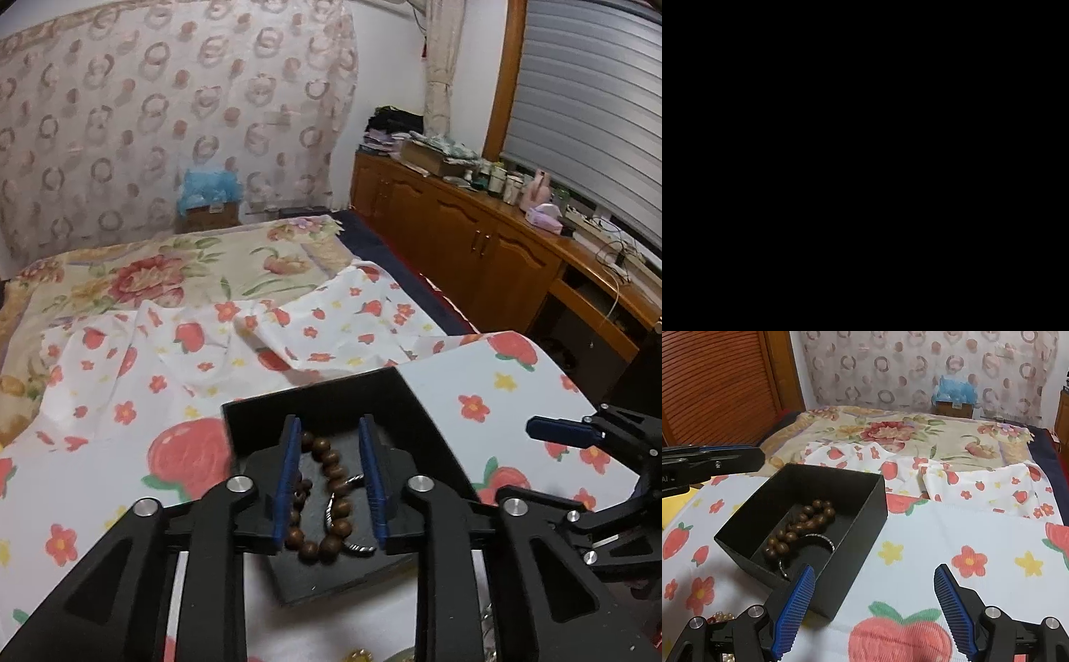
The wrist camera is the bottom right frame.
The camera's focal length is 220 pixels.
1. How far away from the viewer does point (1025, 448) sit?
839 mm.
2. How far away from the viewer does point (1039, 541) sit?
179 mm.
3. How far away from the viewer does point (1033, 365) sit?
1137 mm.
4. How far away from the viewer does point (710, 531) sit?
272 mm.
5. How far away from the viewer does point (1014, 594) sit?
146 mm.
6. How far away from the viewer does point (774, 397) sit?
1151 mm.
